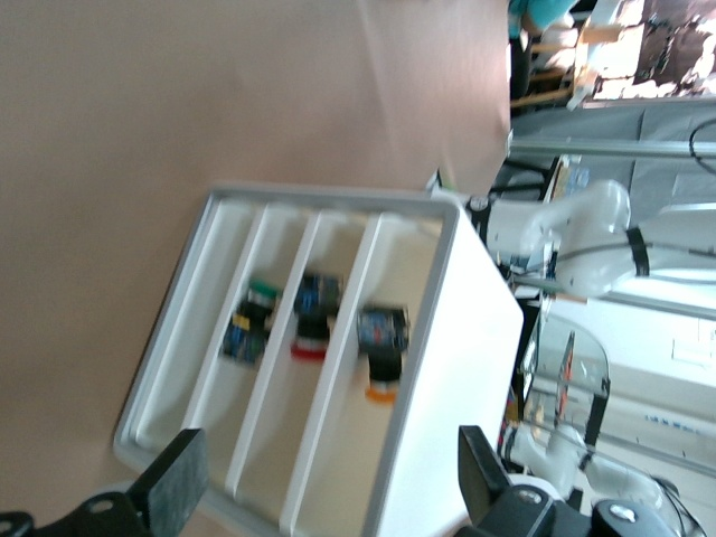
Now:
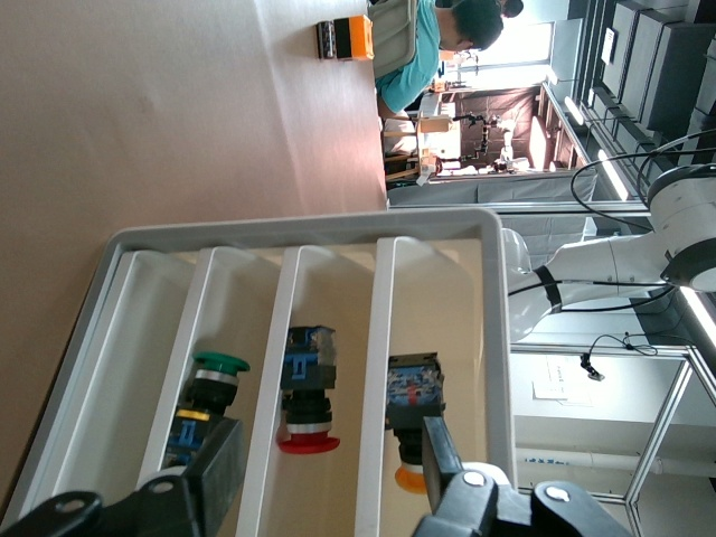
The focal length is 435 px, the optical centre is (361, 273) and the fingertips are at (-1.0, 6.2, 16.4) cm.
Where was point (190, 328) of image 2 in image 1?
[246, 264]
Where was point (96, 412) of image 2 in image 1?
[192, 312]
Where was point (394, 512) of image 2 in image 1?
[356, 414]
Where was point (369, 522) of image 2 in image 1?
[317, 412]
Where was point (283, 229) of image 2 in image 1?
[312, 198]
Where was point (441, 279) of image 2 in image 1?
[424, 249]
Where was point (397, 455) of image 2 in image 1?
[368, 376]
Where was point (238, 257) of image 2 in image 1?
[287, 212]
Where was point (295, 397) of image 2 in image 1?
[304, 322]
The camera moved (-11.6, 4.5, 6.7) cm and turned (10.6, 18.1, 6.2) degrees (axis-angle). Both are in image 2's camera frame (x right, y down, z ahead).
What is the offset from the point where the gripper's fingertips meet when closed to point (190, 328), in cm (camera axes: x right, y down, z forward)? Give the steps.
In image 1: (246, 264)
Lens distortion: small
Corrected for the turn = (246, 264) rotated by (-10.6, -18.1, -6.2) degrees = (80, 374)
Shift in x = 80 - 190 = -110 px
Pixels from centre = 80 - 361 = -281 px
Depth = (focal length × move right - pixels from centre × move ahead) / shift = (435 × (-11.6) - (-281) × 6.7) / (-110) = (-5046 - (-1882.7)) / (-110) = -3163.3 / (-110) = 28.8 cm
Right of the camera = (x - centre x) × depth / focal length = (190 - 361) × 28.8 / 435 = -11.3 cm
Down from the camera = (y - centre y) × depth / focal length = (328 - 273) × 28.8 / 435 = 3.6 cm
Offset = (right, down, depth) - fingertips = (-11.3, 3.6, 28.8) - (-1.0, 6.2, 16.4) = (-10.3, -2.6, 12.4) cm
If I closed now, would that point be between the fingertips? no
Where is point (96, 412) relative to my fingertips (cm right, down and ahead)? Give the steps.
In image 1: (192, 312)
Lens distortion: small
Corrected for the turn = (192, 312) rotated by (-10.6, -18.1, -6.2) degrees = (4, 445)
Shift in x = 4 - 96 = -92 px
Pixels from centre = 4 - 361 = -357 px
Depth = (focal length × move right - pixels from centre × move ahead) / shift = (435 × (-11.6) - (-357) × 6.7) / (-92) = (-5046 - (-2391.9)) / (-92) = -2654.1 / (-92) = 28.8 cm
Right of the camera ≈ -17.7 cm
Down from the camera ≈ 9.3 cm
Offset = (right, down, depth) - fingertips = (-17.7, 9.3, 28.8) - (-1.0, 6.2, 16.4) = (-16.7, 3.1, 12.4) cm
If I closed now, would that point be between the fingertips? no
